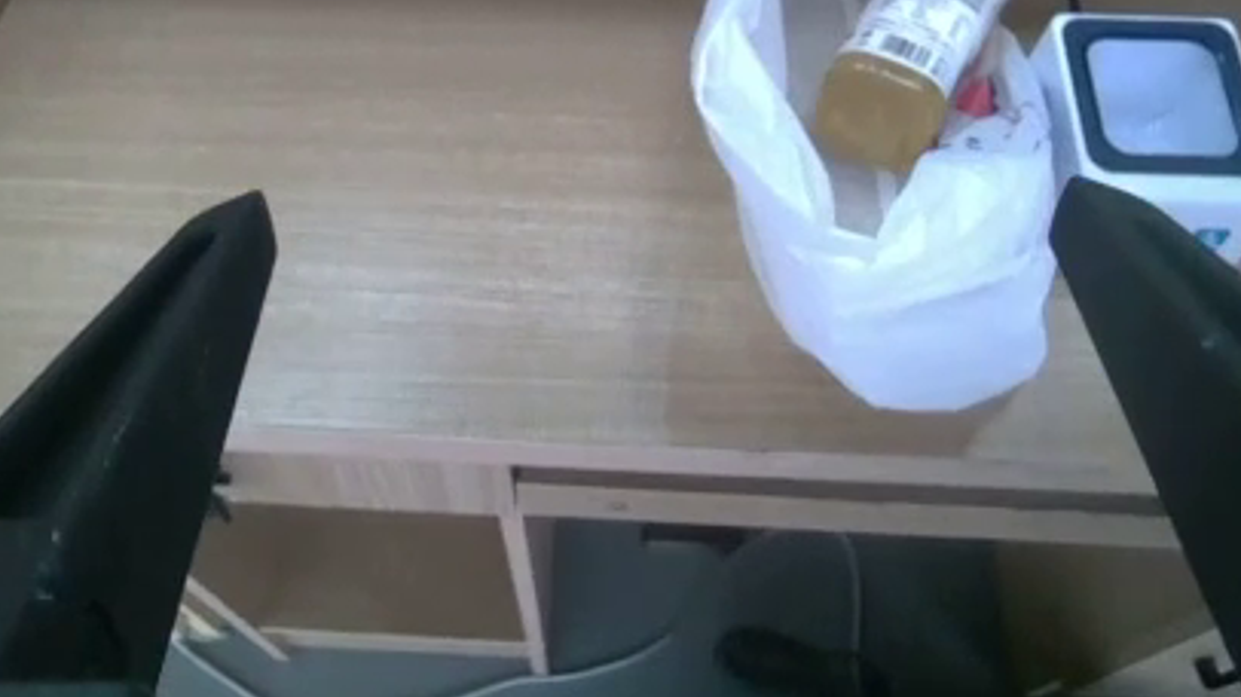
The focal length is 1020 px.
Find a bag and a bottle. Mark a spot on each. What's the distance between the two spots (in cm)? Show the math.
Bag: at (903, 276), depth ≈ 31.5 cm
Bottle: at (909, 56), depth ≈ 43.1 cm
Difference across the image ≈ 10.2 cm
Depth difference = 43.1 - 31.5 = 11.6 cm
Straight-line distance = sqrt(difference across the image^2 + depth difference^2) = sqrt(10.2^2 + 11.6^2) = 15.4 cm
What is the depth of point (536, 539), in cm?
64.9
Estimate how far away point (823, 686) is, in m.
0.921
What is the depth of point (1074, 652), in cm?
82.3
